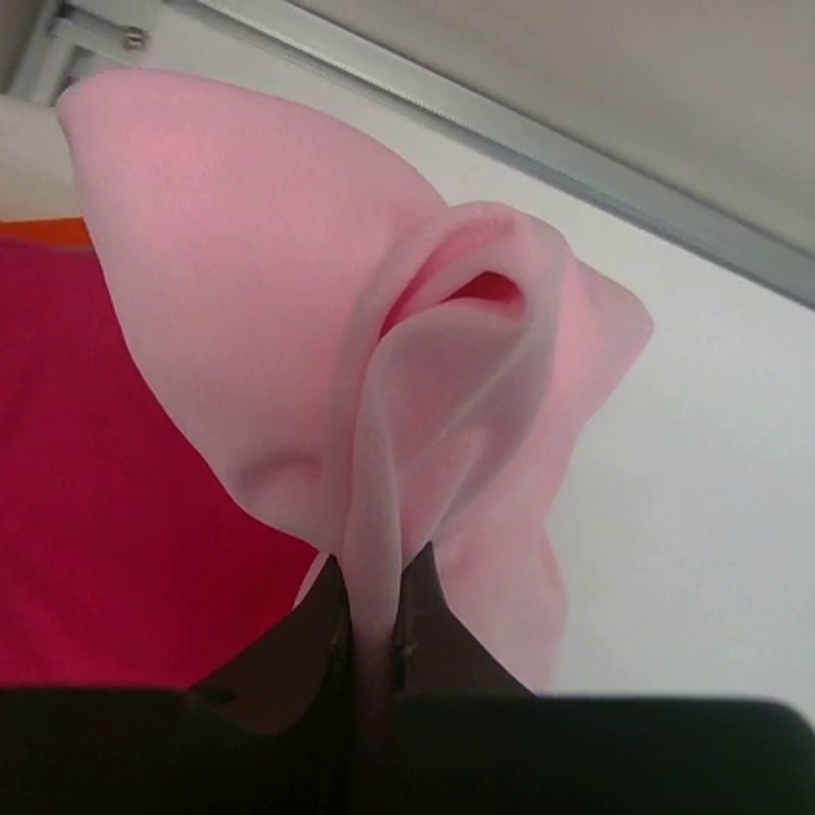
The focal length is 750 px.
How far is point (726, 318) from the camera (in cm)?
43.4
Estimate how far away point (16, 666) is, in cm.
21.7
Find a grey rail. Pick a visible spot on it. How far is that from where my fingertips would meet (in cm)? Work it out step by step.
Where the fingertips would meet: at (386, 550), depth ≈ 14.9 cm
Grey rail: at (571, 165), depth ≈ 41.0 cm
Forward = object depth - fingertip depth = 41.0 - 14.9 = 26.1 cm
Right of the fingertips ≈ 9.0 cm
Down from the fingertips ≈ -18.1 cm
Distance = √(forward² + right² + down²) = √(26.1² + 9.0² + (-18.1)²) = 33.0 cm
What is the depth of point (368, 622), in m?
0.101
